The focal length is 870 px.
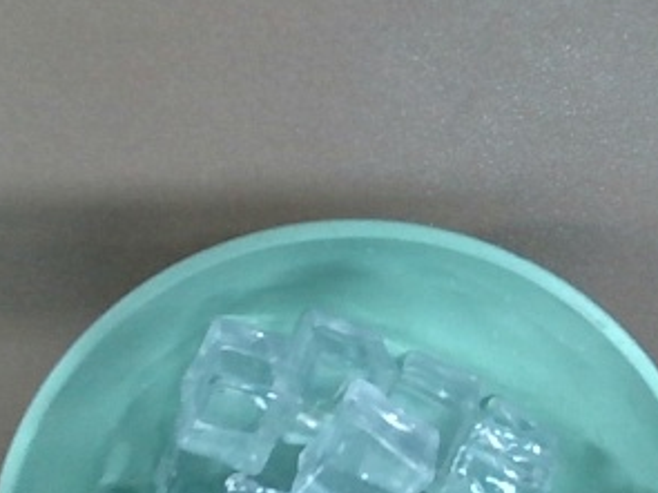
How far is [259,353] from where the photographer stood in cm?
17.5

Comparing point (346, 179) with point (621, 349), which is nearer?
point (621, 349)

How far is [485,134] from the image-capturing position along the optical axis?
0.195m

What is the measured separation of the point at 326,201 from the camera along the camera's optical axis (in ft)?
0.653

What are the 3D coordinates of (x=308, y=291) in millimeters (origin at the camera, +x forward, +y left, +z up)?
(172, 4, -9)

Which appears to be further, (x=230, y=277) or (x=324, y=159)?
(x=324, y=159)

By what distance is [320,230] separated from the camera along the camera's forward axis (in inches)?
5.95

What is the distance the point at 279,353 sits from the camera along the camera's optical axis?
175 mm

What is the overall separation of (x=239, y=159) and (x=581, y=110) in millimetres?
78

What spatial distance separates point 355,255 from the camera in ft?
0.528

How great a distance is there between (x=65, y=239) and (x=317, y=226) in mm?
79

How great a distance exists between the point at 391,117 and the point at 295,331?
0.055 metres

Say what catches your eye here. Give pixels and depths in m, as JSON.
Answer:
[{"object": "ice", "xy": [362, 469], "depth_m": 0.172}, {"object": "bowl", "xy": [83, 402], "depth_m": 0.170}]

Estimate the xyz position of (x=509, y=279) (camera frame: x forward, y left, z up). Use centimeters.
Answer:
(15.0, -3.2, -0.6)

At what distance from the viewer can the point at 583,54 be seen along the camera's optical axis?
191mm

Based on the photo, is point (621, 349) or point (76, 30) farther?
point (76, 30)

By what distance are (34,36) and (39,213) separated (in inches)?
1.56

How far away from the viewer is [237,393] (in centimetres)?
17.6
